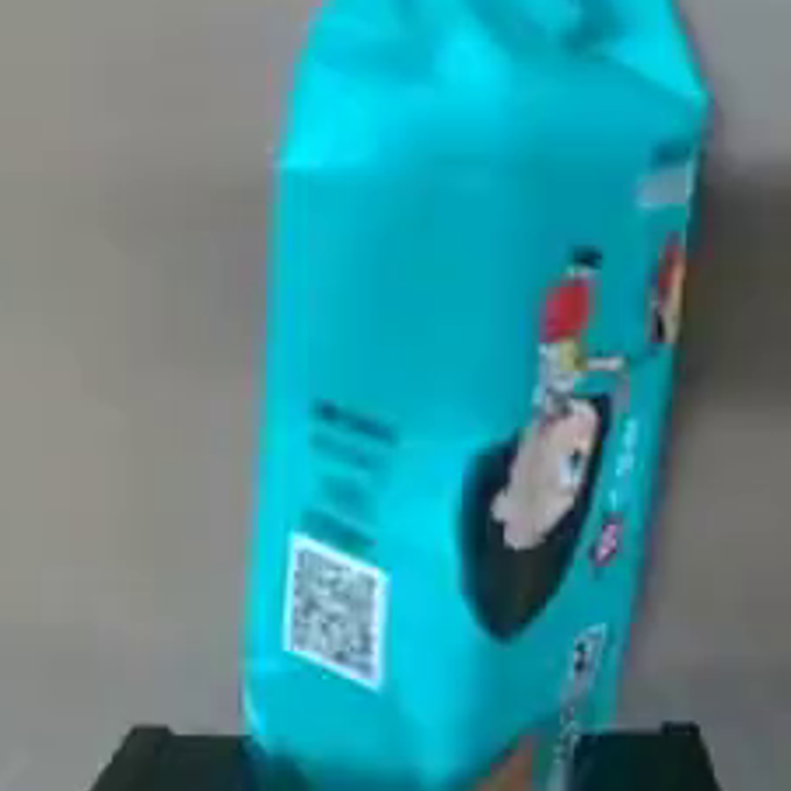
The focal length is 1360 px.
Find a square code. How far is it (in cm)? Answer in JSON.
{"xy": [334, 610], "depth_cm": 15.3}
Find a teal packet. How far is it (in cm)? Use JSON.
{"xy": [467, 344], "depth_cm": 14.0}
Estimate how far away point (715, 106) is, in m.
0.177
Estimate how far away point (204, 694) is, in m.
0.212
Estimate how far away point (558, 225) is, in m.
0.142
